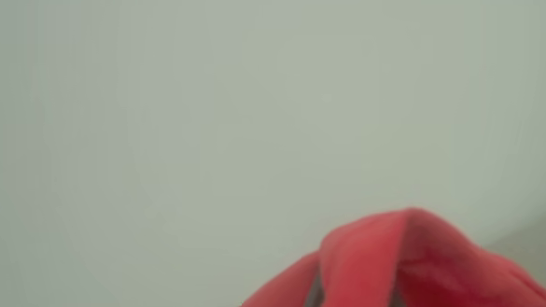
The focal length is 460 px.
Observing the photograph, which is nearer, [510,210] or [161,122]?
[161,122]

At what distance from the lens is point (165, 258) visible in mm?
625

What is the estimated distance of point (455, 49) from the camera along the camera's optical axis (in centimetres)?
76.6

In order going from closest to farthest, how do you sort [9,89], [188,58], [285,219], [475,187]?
[9,89]
[188,58]
[285,219]
[475,187]

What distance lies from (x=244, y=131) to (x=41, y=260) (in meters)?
0.290

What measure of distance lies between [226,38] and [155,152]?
16.9cm

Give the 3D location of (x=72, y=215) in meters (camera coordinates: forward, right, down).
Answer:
(0.579, -0.232, 0.074)

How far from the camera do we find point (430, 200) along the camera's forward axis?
2.552ft

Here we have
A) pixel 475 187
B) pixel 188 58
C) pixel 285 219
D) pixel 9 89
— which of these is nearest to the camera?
pixel 9 89

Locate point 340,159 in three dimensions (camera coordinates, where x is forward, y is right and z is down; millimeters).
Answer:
(711, 105, 7)

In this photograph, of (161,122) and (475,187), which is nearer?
(161,122)

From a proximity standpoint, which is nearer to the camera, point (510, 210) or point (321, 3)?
point (321, 3)

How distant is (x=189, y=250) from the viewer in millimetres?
636

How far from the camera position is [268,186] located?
67.1 centimetres

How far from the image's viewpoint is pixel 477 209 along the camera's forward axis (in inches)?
33.28

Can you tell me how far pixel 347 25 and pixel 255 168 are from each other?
0.246 m

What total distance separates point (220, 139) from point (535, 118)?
632 mm

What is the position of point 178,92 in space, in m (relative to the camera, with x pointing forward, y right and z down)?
(0.614, -0.111, -0.072)

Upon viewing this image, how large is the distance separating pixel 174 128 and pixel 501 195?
0.640 metres

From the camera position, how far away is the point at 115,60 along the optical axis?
1.919ft

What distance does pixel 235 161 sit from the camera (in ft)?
2.130

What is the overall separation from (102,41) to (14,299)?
1.024 feet

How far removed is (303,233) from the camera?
0.702 meters
